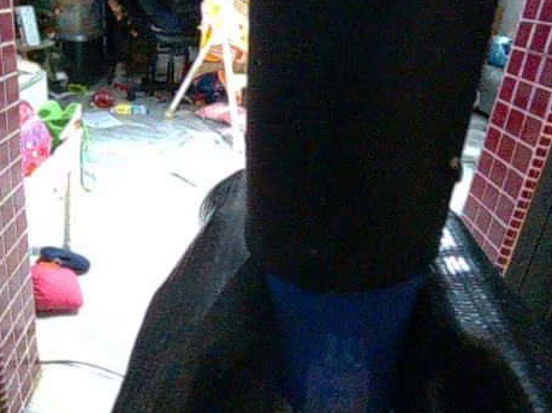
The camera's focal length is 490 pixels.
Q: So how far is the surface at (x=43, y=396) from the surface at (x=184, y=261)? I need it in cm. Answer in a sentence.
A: I get 116.7 centimetres.
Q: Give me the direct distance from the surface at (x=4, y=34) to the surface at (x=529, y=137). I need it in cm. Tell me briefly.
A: Roughly 87.2 centimetres.
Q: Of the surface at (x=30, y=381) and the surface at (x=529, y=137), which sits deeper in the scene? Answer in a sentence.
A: The surface at (x=30, y=381) is the more distant one.
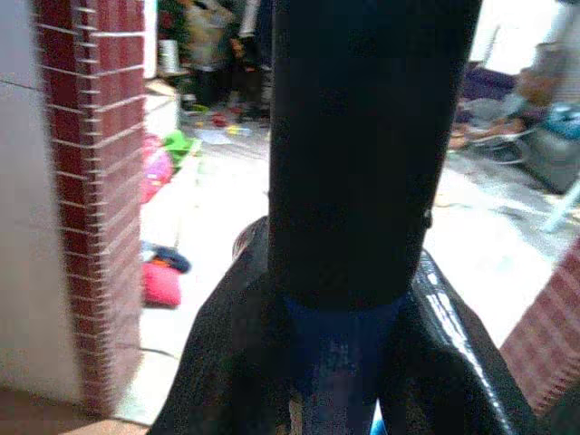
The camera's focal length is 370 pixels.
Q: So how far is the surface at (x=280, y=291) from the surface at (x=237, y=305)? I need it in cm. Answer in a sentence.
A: I get 0.7 centimetres.
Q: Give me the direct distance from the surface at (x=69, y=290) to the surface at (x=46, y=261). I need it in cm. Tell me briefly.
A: Roughly 6.6 centimetres.
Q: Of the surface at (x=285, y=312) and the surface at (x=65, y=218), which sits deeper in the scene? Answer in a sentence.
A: The surface at (x=65, y=218) is the more distant one.
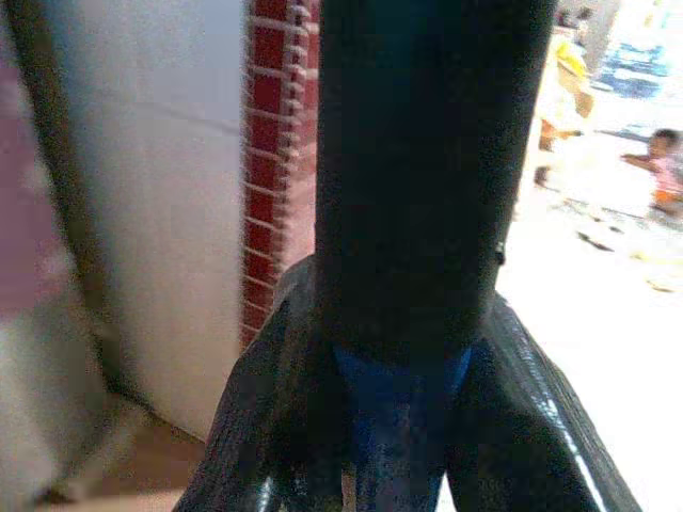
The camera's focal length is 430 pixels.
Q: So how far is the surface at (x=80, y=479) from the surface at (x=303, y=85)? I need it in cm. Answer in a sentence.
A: I get 85.2 centimetres.
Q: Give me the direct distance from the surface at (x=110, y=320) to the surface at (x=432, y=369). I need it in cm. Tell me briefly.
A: Roughly 96.9 centimetres.
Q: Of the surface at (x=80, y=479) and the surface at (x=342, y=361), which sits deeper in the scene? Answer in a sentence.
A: The surface at (x=80, y=479) is the more distant one.
